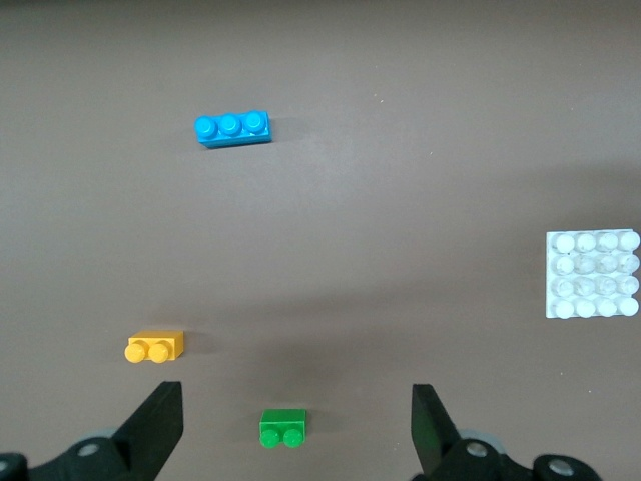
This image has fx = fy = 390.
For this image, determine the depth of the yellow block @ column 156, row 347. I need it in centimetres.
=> 51.1 centimeters.
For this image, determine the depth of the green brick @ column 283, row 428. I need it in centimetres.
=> 53.3 centimeters.
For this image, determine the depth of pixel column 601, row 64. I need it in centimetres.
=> 55.1 centimeters.
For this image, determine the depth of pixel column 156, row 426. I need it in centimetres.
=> 12.7 centimeters.
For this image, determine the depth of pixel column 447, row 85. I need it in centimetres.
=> 54.8 centimeters.
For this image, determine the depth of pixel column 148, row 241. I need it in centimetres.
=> 55.1 centimeters.
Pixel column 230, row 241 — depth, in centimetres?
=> 55.5 centimeters.
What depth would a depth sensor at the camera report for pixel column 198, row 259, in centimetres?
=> 55.5 centimeters.
